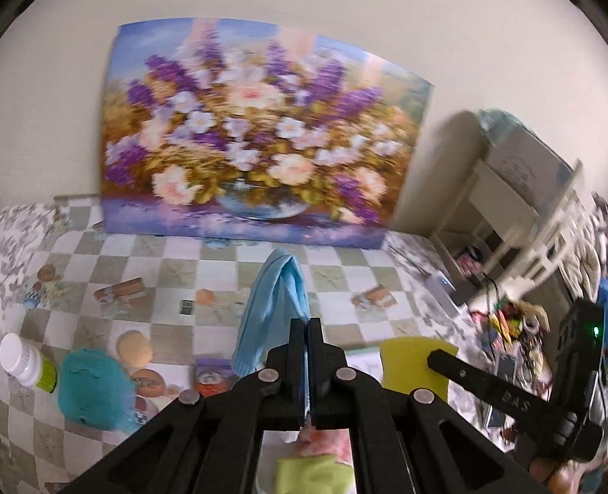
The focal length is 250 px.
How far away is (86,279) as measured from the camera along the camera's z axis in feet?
0.99

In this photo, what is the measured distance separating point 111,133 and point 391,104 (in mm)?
499

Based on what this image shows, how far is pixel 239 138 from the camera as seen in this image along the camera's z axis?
1.221ft

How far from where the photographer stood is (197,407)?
0.193 ft

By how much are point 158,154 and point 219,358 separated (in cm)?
33.4

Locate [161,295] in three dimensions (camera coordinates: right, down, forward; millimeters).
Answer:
(-221, 73, 338)

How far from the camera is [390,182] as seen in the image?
0.48 meters

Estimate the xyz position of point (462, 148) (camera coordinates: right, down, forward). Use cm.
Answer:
(41.2, -26.2, 52.4)

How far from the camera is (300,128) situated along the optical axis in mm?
388

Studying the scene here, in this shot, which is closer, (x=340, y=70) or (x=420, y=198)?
(x=340, y=70)

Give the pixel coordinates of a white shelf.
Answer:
[519, 209]

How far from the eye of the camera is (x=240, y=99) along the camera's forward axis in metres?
0.34

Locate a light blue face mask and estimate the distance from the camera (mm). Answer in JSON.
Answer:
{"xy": [270, 307], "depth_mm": 138}

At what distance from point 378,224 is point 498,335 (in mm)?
390

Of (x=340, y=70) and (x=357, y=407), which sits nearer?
(x=357, y=407)

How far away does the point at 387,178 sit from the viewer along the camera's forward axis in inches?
18.62

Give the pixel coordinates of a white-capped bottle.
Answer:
[24, 362]

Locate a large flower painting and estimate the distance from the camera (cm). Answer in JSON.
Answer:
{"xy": [261, 131], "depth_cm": 37.6}

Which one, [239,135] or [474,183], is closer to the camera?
[239,135]

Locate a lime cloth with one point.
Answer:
(310, 477)

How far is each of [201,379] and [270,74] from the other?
44.7 centimetres

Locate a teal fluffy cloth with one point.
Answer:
(94, 389)

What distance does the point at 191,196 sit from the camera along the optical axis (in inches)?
15.70
